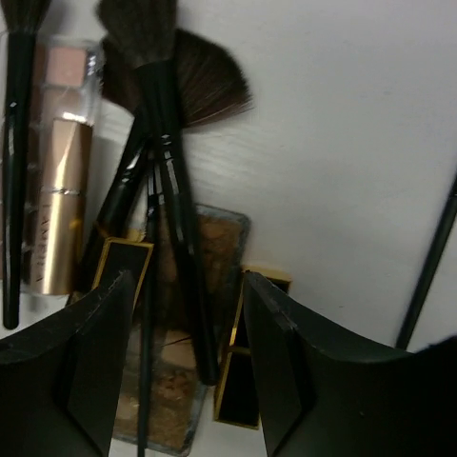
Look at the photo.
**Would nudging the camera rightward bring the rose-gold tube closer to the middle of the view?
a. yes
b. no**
b

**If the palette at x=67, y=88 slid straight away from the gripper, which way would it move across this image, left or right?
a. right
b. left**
b

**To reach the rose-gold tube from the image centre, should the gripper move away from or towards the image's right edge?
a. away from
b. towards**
a

